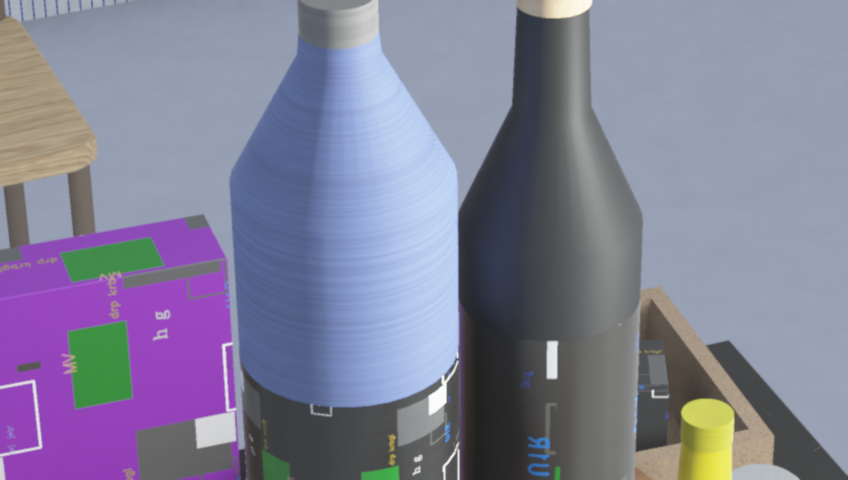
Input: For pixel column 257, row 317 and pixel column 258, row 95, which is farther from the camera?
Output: pixel column 258, row 95
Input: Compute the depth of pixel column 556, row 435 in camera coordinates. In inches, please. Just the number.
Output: 42.9
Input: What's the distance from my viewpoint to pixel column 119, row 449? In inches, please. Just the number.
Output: 68.8
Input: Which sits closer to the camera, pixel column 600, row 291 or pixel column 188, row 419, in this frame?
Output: pixel column 600, row 291
